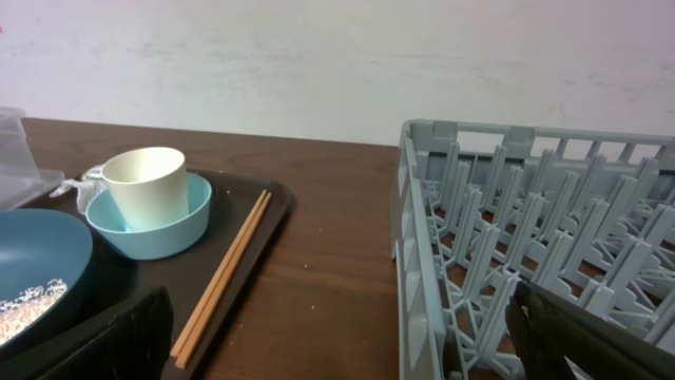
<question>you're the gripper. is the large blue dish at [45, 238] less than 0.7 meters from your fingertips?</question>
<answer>Yes</answer>
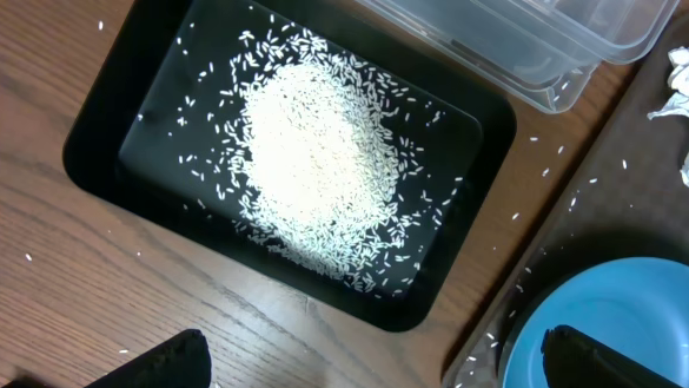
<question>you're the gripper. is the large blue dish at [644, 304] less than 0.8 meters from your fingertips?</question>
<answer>Yes</answer>
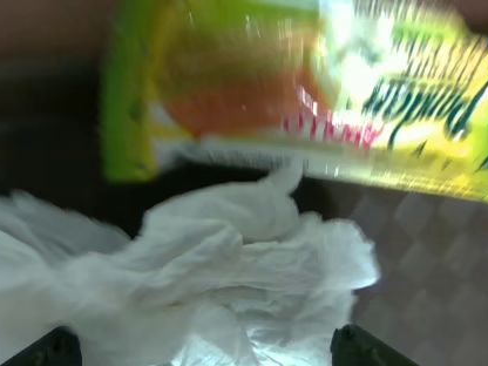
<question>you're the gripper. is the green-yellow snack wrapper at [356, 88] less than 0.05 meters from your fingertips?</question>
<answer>No</answer>
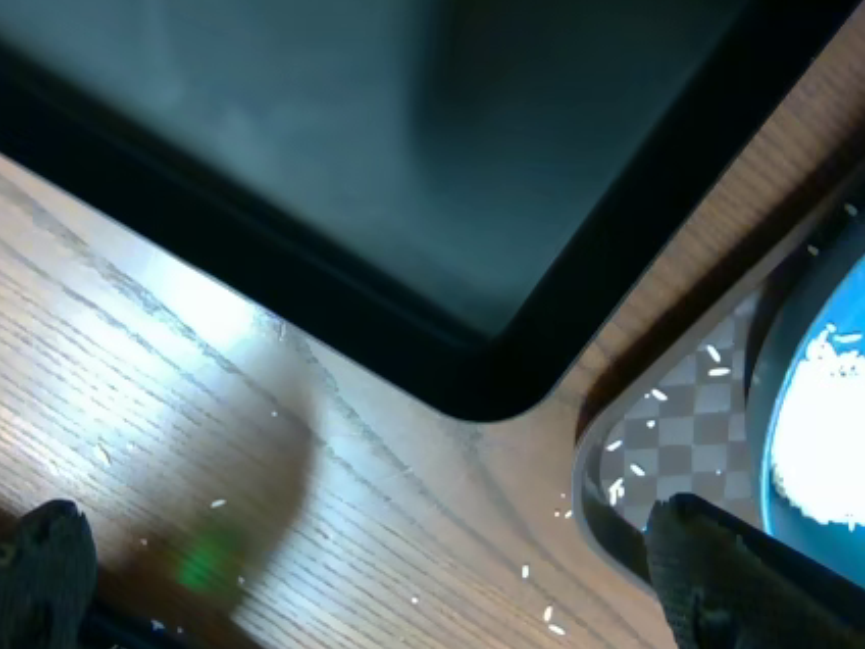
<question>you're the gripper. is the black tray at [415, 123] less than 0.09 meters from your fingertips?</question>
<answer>No</answer>
